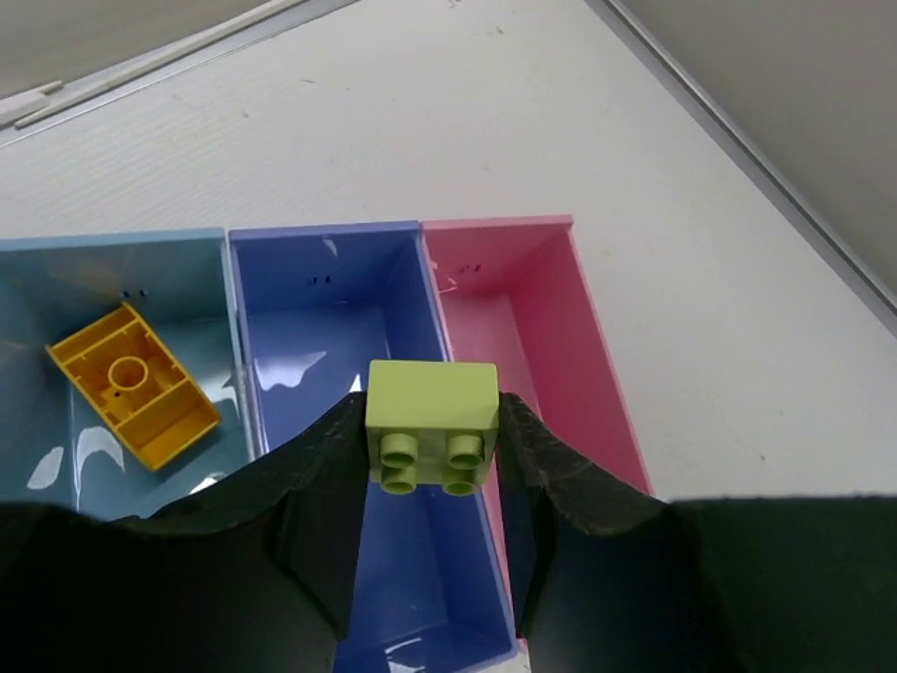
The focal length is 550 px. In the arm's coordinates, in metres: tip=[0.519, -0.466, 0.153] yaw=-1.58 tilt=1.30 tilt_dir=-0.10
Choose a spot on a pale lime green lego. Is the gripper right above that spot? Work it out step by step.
Pale lime green lego: at (430, 393)
Going straight down, the gripper lands at: (431, 404)
Gap right in the picture ≈ -0.005 m
Gap up in the picture ≈ -0.002 m
Picture right, in the arm's axes = (cos(yaw), sin(yaw)) = (cos(-1.58), sin(-1.58)) = (-0.009, -1.000)
Picture up, in the arm's axes = (-sin(yaw), cos(yaw)) = (1.000, -0.009)
Move = gap right * picture right + gap up * picture up = -0.005 * (-0.009, -1.000) + (-0.002) * (1.000, -0.009) = (-0.002, 0.005) m
Goal = tip + move = (0.519, -0.466) + (-0.002, 0.005) = (0.517, -0.461) m
Distance to move = sqrt((-0.002)^2 + 0.005^2) = 0.005 m
Lined up (within 0.02 m)? 0.005 < 0.02, so yes
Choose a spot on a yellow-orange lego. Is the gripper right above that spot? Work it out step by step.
Yellow-orange lego: at (133, 386)
Going straight down, the gripper lands at: (431, 404)
Gap right in the picture ≈ -0.094 m
Gap up in the picture ≈ 0.023 m
Picture right, in the arm's axes = (cos(yaw), sin(yaw)) = (cos(-1.58), sin(-1.58)) = (-0.009, -1.000)
Picture up, in the arm's axes = (-sin(yaw), cos(yaw)) = (1.000, -0.009)
Move = gap right * picture right + gap up * picture up = -0.094 * (-0.009, -1.000) + 0.023 * (1.000, -0.009) = (0.024, 0.094) m
Goal = tip + move = (0.519, -0.466) + (0.024, 0.094) = (0.543, -0.372) m
Distance to move = sqrt(0.024^2 + 0.094^2) = 0.097 m
Lined up (within 0.02 m)? 0.097 >= 0.02, so no
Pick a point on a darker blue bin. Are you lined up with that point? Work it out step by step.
Darker blue bin: at (351, 323)
Going straight down, the gripper lands at: (431, 404)
Gap right in the picture ≈ -0.011 m
Gap up in the picture ≈ 0.075 m
Picture right, in the arm's axes = (cos(yaw), sin(yaw)) = (cos(-1.58), sin(-1.58)) = (-0.009, -1.000)
Picture up, in the arm's axes = (-sin(yaw), cos(yaw)) = (1.000, -0.009)
Move = gap right * picture right + gap up * picture up = -0.011 * (-0.009, -1.000) + 0.075 * (1.000, -0.009) = (0.075, 0.010) m
Goal = tip + move = (0.519, -0.466) + (0.075, 0.010) = (0.594, -0.456) m
Distance to move = sqrt(0.075^2 + 0.010^2) = 0.076 m
Lined up (within 0.02 m)? 0.076 >= 0.02, so no
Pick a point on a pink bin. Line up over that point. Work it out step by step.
Pink bin: at (526, 302)
Going straight down, the gripper lands at: (431, 404)
Gap right in the picture ≈ 0.079 m
Gap up in the picture ≈ 0.092 m
Picture right, in the arm's axes = (cos(yaw), sin(yaw)) = (cos(-1.58), sin(-1.58)) = (-0.009, -1.000)
Picture up, in the arm's axes = (-sin(yaw), cos(yaw)) = (1.000, -0.009)
Move = gap right * picture right + gap up * picture up = 0.079 * (-0.009, -1.000) + 0.092 * (1.000, -0.009) = (0.091, -0.080) m
Goal = tip + move = (0.519, -0.466) + (0.091, -0.080) = (0.610, -0.546) m
Distance to move = sqrt(0.091^2 + (-0.080)^2) = 0.121 m
Already lined up (within 0.02 m)? 0.121 >= 0.02, so no
